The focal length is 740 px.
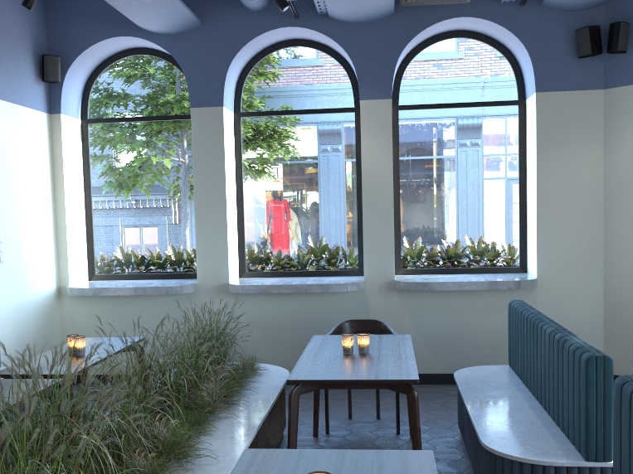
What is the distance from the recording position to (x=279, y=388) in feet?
16.1

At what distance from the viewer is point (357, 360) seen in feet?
14.3

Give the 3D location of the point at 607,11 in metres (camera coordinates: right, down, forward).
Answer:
(2.58, -2.00, 6.65)

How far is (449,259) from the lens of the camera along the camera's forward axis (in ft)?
24.2

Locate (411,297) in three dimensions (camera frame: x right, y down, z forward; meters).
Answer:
(0.89, 0.57, 6.92)

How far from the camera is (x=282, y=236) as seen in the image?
752cm

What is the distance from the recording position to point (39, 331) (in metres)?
6.80

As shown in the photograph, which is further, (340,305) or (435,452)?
(340,305)

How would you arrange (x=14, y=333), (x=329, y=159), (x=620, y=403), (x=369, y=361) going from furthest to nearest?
(x=329, y=159) > (x=14, y=333) > (x=369, y=361) > (x=620, y=403)

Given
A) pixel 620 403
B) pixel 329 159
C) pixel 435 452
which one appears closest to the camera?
pixel 620 403

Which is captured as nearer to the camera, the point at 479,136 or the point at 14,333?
the point at 14,333

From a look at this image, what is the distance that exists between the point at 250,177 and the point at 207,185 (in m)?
0.60

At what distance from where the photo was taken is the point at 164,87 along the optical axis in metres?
7.59

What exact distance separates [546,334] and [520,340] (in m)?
0.84

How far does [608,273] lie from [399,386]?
3593 mm

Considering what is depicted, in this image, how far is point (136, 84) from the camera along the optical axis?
7611 millimetres

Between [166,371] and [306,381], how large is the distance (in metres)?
0.77

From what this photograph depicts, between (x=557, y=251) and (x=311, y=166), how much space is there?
2.51 m

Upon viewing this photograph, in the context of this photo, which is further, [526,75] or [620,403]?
[526,75]

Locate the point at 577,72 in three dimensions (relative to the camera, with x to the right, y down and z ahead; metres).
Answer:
(2.35, -1.48, 6.72)

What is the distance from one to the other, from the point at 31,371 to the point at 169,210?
512 centimetres

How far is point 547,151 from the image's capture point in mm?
6759

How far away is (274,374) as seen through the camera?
5339 mm
